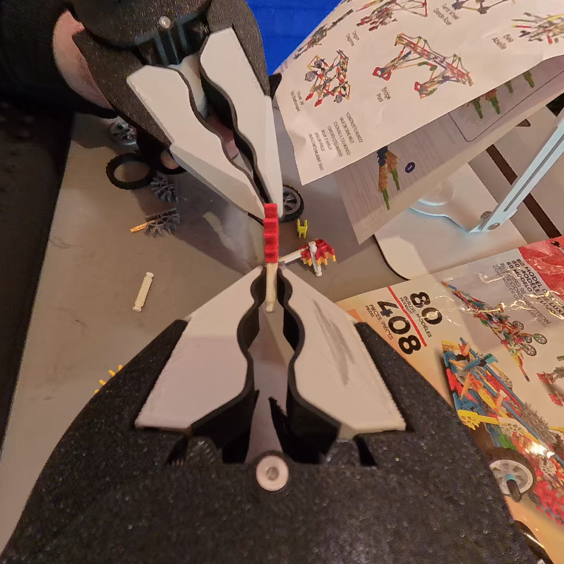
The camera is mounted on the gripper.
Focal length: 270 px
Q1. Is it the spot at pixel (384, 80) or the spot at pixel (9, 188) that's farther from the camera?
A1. the spot at pixel (9, 188)

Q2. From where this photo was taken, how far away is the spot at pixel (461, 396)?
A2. 204mm

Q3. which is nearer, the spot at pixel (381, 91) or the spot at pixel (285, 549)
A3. the spot at pixel (285, 549)

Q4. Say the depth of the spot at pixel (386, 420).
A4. 64mm

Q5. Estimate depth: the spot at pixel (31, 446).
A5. 156mm

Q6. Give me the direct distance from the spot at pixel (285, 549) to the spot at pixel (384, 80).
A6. 194mm

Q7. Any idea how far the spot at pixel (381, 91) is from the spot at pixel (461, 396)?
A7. 209mm

